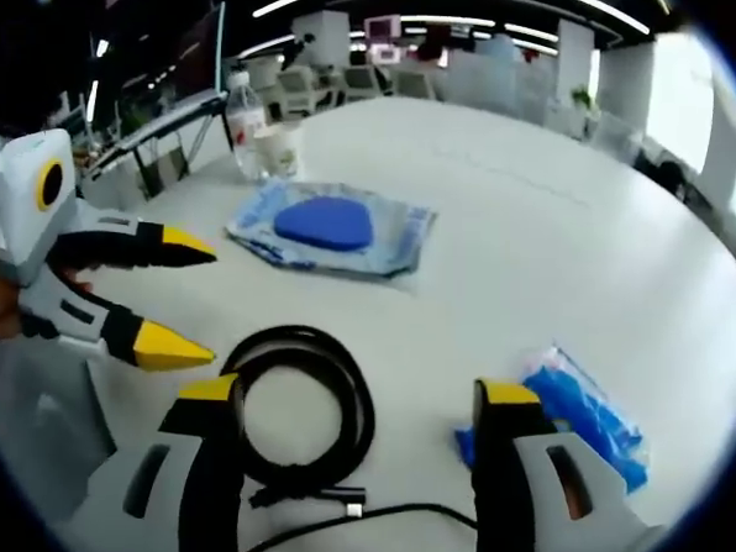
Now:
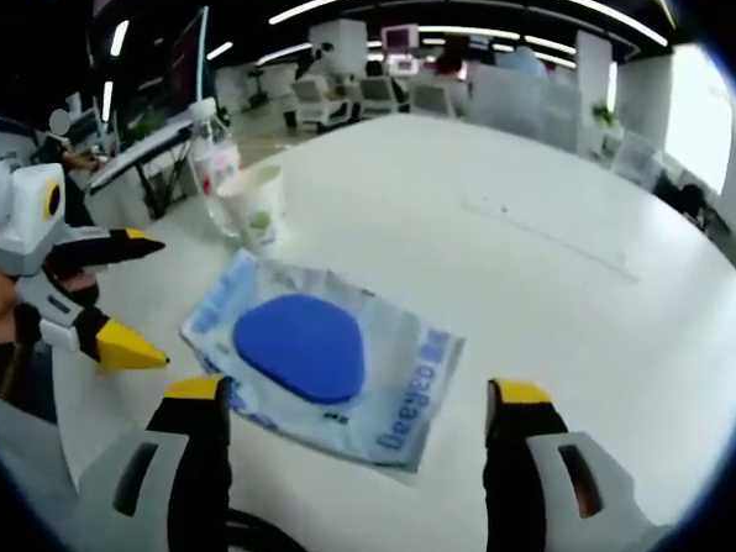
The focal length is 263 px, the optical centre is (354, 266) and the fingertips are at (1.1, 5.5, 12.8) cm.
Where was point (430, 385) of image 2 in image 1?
[418, 230]
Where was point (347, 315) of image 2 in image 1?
[358, 203]
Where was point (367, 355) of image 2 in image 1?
[373, 221]
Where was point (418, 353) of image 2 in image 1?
[407, 217]
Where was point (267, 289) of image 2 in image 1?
[295, 198]
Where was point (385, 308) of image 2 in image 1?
[382, 200]
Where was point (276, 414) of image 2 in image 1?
[312, 257]
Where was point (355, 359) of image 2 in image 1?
[365, 223]
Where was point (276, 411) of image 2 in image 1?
[312, 257]
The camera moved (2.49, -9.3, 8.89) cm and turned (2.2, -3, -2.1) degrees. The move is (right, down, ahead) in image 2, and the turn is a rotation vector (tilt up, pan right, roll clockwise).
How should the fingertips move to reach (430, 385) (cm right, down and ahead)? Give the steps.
Same point in image 1: (418, 230)
Lens distortion: too large to triangulate
Depth by eye ~ 14.0 cm
Right of the camera ~ 4.6 cm
Down from the camera ~ 7.0 cm
Offset = (right, down, depth) - fingertips = (4.6, 7.0, 14.0) - (1.1, 5.5, 12.8) = (3.5, 1.5, 1.2) cm
Between the fingers? maybe
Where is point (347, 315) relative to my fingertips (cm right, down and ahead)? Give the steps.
Same point in image 1: (358, 203)
Lens distortion: small
Without the rotation = (358, 203) rotated by (-2.2, 3, 2.1) degrees = (374, 214)
Parallax in y = 214 - 315 = -101 px
Pixels from centre = 214 - 266 = -52 px
Depth = (focal length * move down - pixels from centre * move ahead) / parallax = (263 * (-9.3) - (-52) * 8.89) / (-101) = (-2445.9 - (-462.28)) / (-101) = -1983.62 / (-101) = 19.6 cm
Right of the camera = (x - centre x) * depth / focal length = (347 - 354) * 19.6 / 263 = -0.5 cm
Down from the camera = (y - centre y) * depth / focal length = (315 - 266) * 19.6 / 263 = 3.7 cm
Offset = (right, down, depth) - fingertips = (-0.5, 3.7, 19.6) - (1.1, 5.5, 12.8) = (-1.6, -1.8, 6.8) cm
Between the fingers? no
